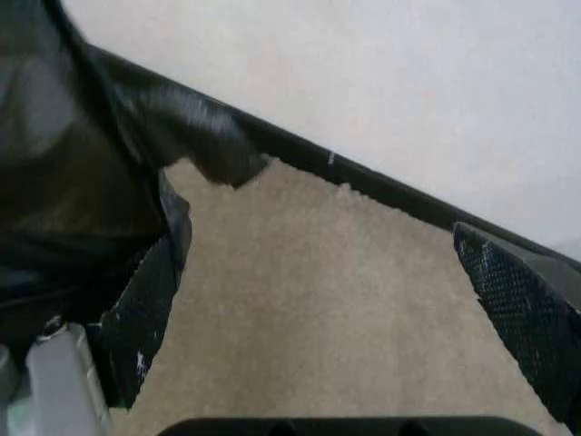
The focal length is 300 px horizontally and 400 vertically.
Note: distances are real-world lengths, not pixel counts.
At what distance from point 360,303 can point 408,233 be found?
6.24 inches

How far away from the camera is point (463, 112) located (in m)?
0.393

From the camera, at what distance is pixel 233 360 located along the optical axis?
397mm

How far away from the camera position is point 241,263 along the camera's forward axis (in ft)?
1.467

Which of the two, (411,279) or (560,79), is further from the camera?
(411,279)

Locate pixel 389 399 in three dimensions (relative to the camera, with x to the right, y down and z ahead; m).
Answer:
(0.154, 0.197, 0.431)

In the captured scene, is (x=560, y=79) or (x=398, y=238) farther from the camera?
(x=398, y=238)

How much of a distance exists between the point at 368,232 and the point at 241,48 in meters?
0.312

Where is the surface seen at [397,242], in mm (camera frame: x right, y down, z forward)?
(205, 28, 539)

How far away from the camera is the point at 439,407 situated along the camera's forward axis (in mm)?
447

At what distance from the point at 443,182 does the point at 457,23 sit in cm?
21.9

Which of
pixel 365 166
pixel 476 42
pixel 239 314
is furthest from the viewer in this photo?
pixel 365 166

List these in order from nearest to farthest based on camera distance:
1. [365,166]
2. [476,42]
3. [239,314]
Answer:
[476,42] < [239,314] < [365,166]

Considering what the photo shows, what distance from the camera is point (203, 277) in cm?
42.5

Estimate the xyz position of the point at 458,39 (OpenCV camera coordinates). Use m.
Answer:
(0.198, -0.155, 0.330)

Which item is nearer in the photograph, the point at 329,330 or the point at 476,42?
the point at 476,42

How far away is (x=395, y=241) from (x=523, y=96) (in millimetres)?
248

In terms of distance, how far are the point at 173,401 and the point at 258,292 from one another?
15.2 centimetres

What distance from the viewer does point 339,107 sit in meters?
0.432

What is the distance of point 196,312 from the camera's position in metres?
0.406

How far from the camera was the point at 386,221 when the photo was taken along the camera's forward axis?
54.9cm

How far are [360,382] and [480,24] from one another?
0.371 meters

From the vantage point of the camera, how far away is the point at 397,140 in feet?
1.483
